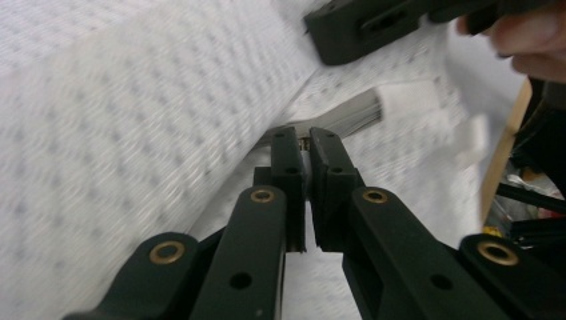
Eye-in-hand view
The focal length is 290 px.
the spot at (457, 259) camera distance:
0.06 m
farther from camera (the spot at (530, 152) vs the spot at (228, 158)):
the spot at (530, 152)
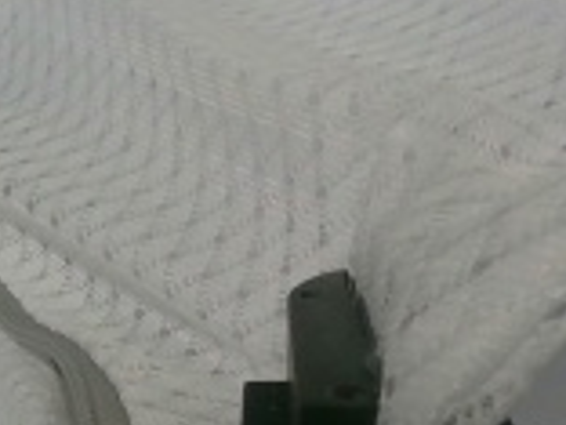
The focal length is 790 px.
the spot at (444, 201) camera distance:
0.12 m
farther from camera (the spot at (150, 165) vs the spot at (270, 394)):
the spot at (150, 165)
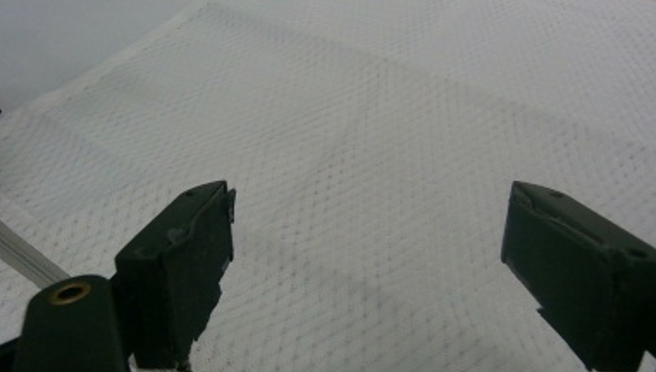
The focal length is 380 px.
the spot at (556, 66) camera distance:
0.27 m
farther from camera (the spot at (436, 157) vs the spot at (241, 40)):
the spot at (241, 40)
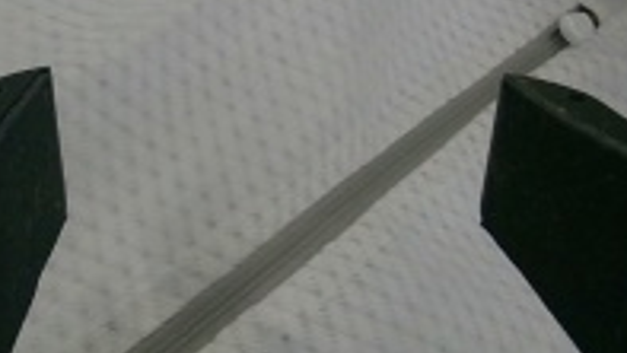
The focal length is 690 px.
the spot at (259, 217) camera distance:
0.19 m
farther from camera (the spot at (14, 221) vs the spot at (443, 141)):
the spot at (443, 141)
